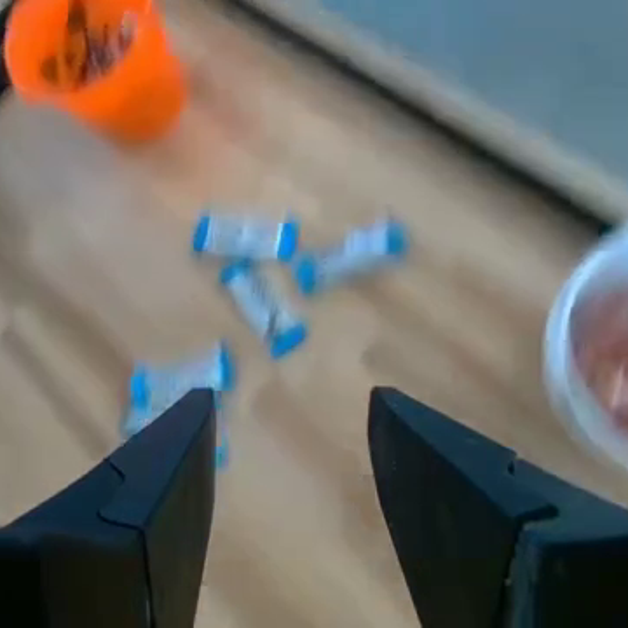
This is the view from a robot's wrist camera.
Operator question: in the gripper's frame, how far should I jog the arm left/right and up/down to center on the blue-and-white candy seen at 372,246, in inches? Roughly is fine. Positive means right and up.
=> (4, -2)
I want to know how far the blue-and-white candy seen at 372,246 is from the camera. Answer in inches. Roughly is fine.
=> 18
